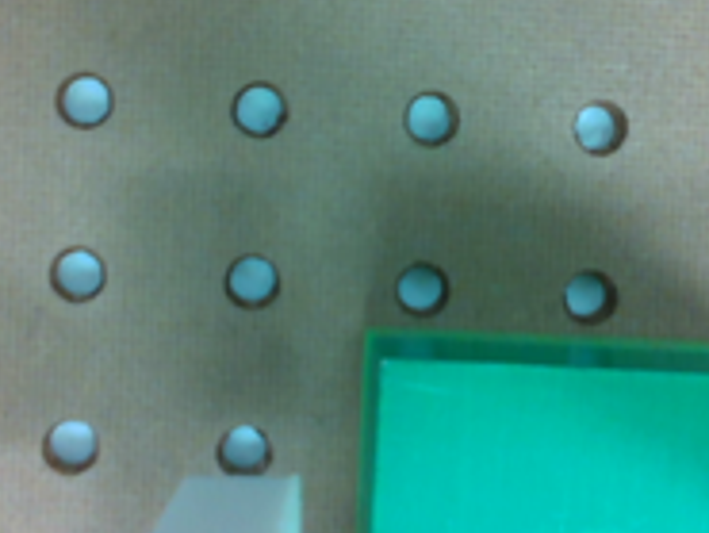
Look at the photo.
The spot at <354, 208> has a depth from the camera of 17 centimetres.
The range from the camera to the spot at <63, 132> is 17 centimetres.
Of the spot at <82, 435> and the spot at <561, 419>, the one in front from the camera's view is the spot at <561, 419>.
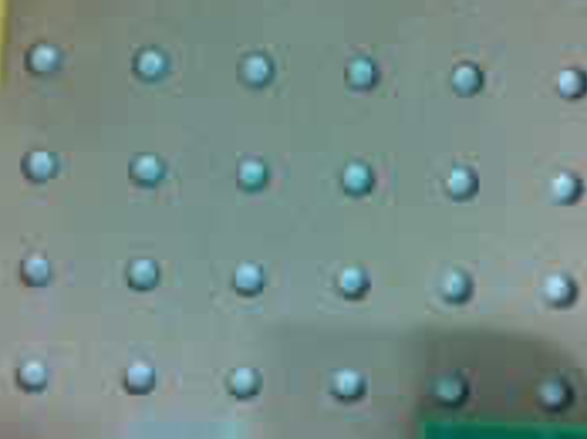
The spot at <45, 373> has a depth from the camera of 25 centimetres.
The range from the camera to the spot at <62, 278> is 25 centimetres.
